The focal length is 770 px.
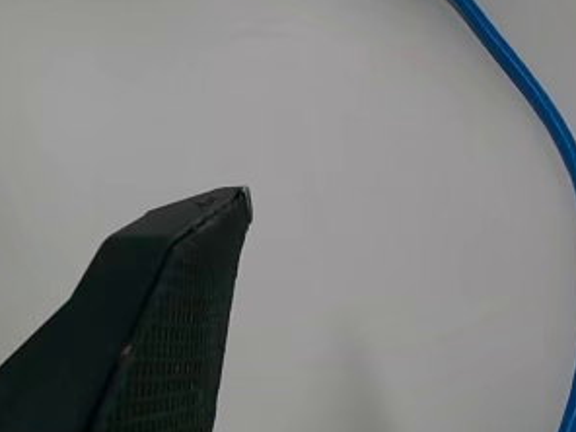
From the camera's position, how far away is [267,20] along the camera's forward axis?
0.743 ft

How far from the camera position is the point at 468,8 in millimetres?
212

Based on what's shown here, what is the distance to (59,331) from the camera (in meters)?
0.071

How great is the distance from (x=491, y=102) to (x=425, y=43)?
2.7 centimetres

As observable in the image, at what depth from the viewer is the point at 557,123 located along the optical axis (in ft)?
0.624

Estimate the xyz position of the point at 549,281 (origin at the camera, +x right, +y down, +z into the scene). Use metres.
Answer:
(0.061, 0.016, 0.176)

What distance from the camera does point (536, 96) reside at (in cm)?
19.6

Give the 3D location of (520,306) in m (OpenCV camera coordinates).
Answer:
(0.054, 0.021, 0.175)

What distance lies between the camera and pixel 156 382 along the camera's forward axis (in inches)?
2.89

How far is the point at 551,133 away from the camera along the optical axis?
192 millimetres

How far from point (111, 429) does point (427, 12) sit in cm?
18.2

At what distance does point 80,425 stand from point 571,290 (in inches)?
5.45

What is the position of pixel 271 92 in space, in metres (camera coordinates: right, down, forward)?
(-0.004, -0.034, 0.214)

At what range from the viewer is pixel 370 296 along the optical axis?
18.1 cm

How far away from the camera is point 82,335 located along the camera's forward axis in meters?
0.070
